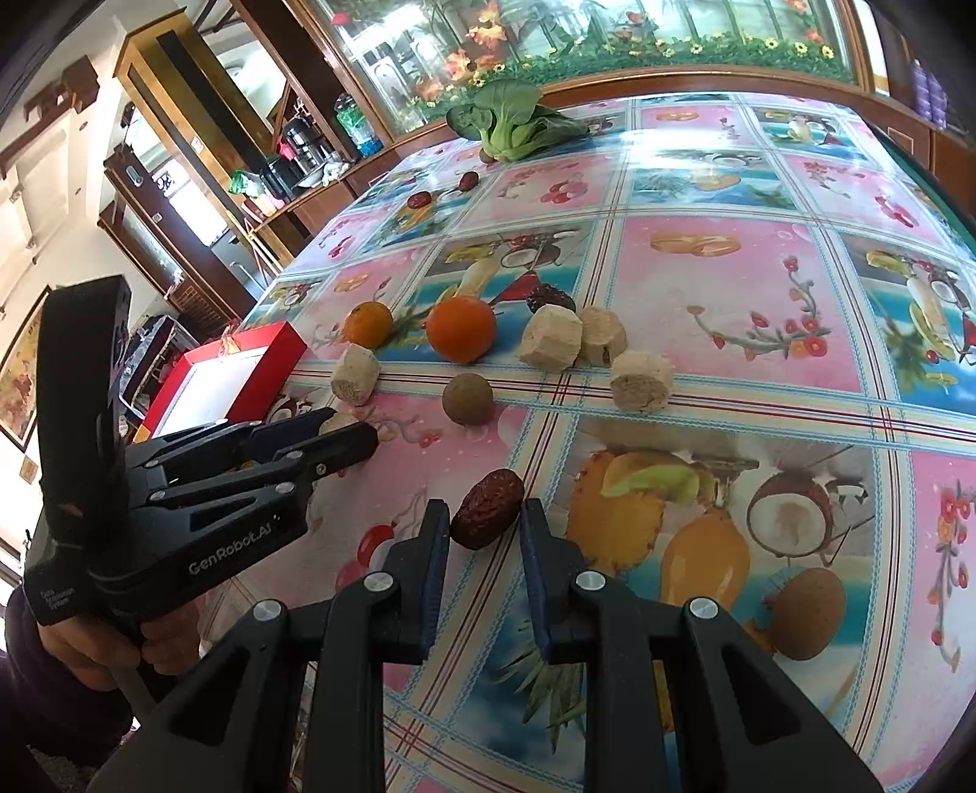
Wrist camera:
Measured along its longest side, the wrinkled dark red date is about 1.1 in.
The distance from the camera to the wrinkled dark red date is 4.4 in.
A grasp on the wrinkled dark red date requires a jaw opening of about 0.7 in.
